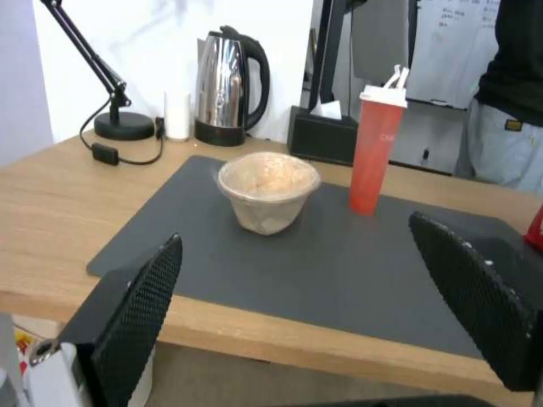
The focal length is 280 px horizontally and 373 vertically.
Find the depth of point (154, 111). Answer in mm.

It's about 913 millimetres away.

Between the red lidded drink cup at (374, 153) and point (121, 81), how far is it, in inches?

It's about 24.9 inches.

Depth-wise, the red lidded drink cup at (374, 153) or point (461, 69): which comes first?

Going with the red lidded drink cup at (374, 153).

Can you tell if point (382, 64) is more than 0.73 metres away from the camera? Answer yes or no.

Yes

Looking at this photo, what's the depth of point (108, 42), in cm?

Approximately 85.2 centimetres.

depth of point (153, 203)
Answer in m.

0.476 metres, roughly.

